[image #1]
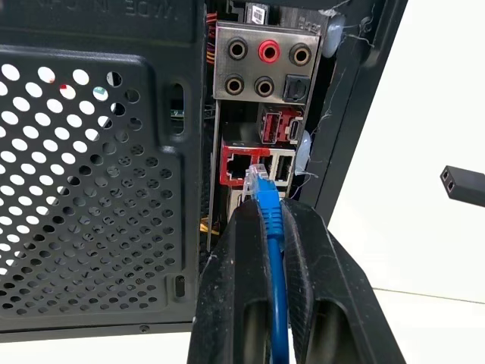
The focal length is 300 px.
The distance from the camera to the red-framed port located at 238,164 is 0.131 metres.
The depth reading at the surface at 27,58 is 0.096 metres.
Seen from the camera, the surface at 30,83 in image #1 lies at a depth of 0.101 metres.
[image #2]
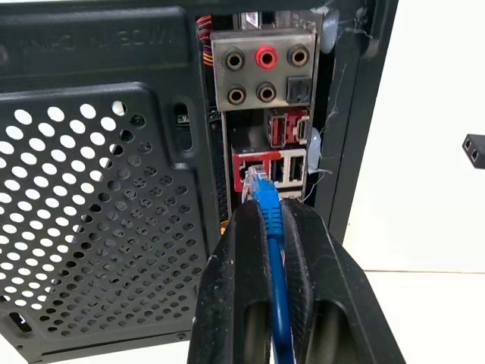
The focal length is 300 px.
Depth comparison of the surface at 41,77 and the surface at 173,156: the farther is the surface at 173,156.
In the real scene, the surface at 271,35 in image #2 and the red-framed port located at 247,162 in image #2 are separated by 0.050 metres, point to point.
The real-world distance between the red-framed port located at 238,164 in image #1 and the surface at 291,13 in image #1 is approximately 0.065 metres.
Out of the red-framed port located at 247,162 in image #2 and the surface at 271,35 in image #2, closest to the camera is the surface at 271,35 in image #2.
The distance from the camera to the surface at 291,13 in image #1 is 0.119 metres.
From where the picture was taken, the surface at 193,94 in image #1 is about 0.112 metres away.
